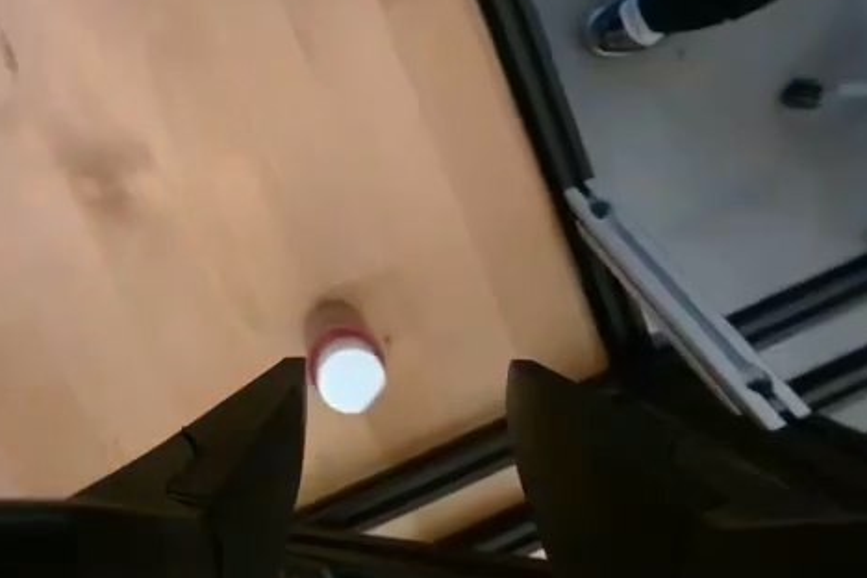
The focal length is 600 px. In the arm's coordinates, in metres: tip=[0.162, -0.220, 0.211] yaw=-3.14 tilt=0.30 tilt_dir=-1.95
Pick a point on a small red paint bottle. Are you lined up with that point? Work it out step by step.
Small red paint bottle: at (349, 376)
Going straight down, the gripper lands at: (324, 286)
Error right in the picture ~ 0.003 m
Error up in the picture ~ -0.028 m
Picture right, in the arm's axes = (cos(yaw), sin(yaw)) = (cos(-3.14), sin(-3.14)) = (-1.000, -0.002)
Picture up, in the arm's axes = (-sin(yaw), cos(yaw)) = (0.002, -1.000)
Move = error right * picture right + error up * picture up = 0.003 * (-1.000, -0.002) + (-0.028) * (0.002, -1.000) = (-0.003, 0.028) m
New position = tip + move = (0.162, -0.220) + (-0.003, 0.028) = (0.159, -0.192) m
Distance to move = sqrt((-0.003)**2 + 0.028**2) = 0.028 m
Lined up (within 0.02 m)? 0.028 >= 0.02, so no
